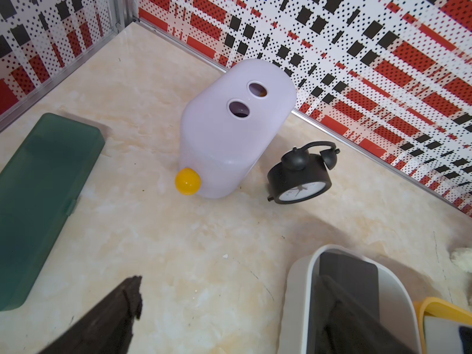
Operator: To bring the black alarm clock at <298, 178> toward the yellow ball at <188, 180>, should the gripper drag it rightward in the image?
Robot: No
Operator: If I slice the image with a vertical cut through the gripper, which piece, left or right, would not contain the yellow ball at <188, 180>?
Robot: Right
